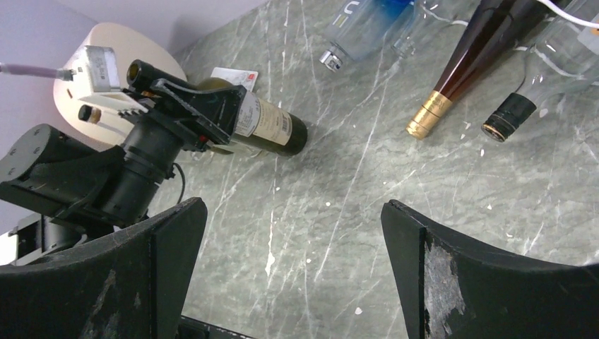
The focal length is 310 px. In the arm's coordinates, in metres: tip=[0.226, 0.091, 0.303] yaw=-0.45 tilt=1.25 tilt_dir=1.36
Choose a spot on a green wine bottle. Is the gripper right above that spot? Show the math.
Green wine bottle: pixel (265, 121)
Spot straight below the gripper: (438, 240)
Offset right in the picture ≈ -0.194 m
Offset up in the picture ≈ 0.173 m
Picture right, in the arm's axes = (cos(yaw), sin(yaw)) = (cos(-0.45), sin(-0.45)) = (0.900, -0.435)
Picture up, in the arm's axes = (-sin(yaw), cos(yaw)) = (0.435, 0.900)
Move = offset right × picture right + offset up × picture up = -0.194 × (0.900, -0.435) + 0.173 × (0.435, 0.900) = (-0.099, 0.240) m
New position = tip + move = (0.226, 0.091) + (-0.099, 0.240) = (0.127, 0.331) m
Length of the move = √((-0.099)² + 0.240²) = 0.260 m
Lined up (within 0.02 m)? 0.260 ≥ 0.02, so no
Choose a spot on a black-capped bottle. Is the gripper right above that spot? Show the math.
Black-capped bottle: pixel (510, 113)
Spot straight below the gripper: (438, 240)
Offset right in the picture ≈ 0.099 m
Offset up in the picture ≈ 0.121 m
Picture right, in the arm's axes = (cos(yaw), sin(yaw)) = (cos(-0.45), sin(-0.45)) = (0.900, -0.435)
Picture up, in the arm's axes = (-sin(yaw), cos(yaw)) = (0.435, 0.900)
Move = offset right × picture right + offset up × picture up = 0.099 × (0.900, -0.435) + 0.121 × (0.435, 0.900) = (0.142, 0.066) m
New position = tip + move = (0.226, 0.091) + (0.142, 0.066) = (0.368, 0.157) m
Length of the move = √(0.142² + 0.066²) = 0.157 m
Lined up (within 0.02 m)? 0.157 ≥ 0.02, so no
